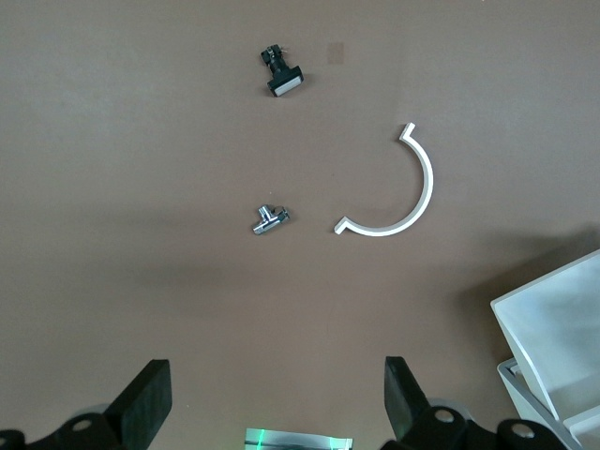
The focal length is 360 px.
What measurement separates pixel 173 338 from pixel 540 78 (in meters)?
0.70

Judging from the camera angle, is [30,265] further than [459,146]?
Yes

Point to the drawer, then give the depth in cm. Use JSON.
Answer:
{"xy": [554, 329], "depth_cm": 51.5}

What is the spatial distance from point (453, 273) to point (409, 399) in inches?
20.10

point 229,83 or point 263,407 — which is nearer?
point 229,83

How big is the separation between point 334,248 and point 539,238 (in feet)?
1.06

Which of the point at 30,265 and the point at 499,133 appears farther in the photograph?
the point at 30,265

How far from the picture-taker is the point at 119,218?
580 mm

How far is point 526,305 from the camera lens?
510 millimetres

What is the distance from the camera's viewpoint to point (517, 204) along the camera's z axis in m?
0.56

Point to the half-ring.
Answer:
(425, 200)

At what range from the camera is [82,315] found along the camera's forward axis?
617 millimetres

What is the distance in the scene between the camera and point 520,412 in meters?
0.61

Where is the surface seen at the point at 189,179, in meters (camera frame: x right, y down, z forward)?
(-0.175, -0.077, 0.563)

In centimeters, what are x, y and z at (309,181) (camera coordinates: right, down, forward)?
(1.1, -7.3, 55.8)

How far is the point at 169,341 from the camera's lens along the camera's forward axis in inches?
24.49

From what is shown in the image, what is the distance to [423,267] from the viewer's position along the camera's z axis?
581 millimetres

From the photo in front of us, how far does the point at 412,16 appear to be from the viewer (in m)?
0.51

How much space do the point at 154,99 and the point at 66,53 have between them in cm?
14.2
